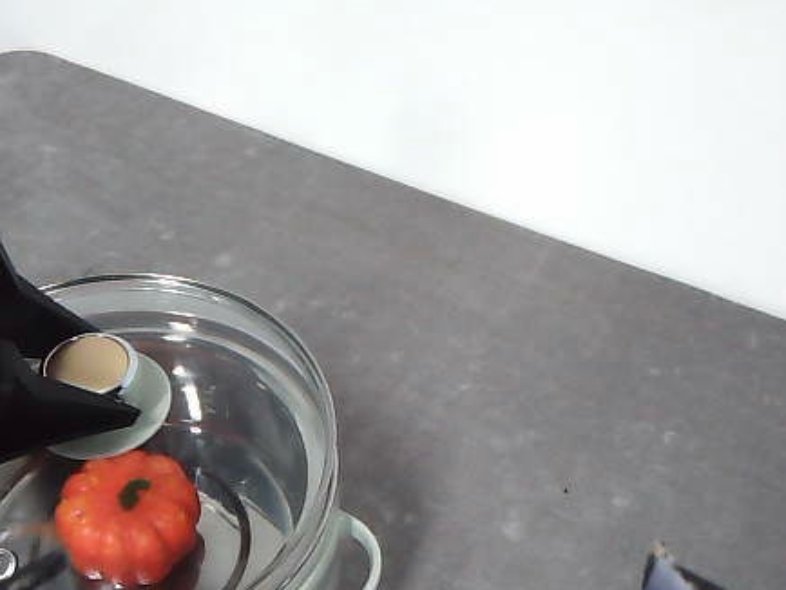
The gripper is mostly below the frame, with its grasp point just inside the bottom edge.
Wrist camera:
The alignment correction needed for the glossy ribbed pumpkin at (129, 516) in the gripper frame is 128 mm left and 145 mm down.
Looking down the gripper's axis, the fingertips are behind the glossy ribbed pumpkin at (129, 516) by 290 mm.
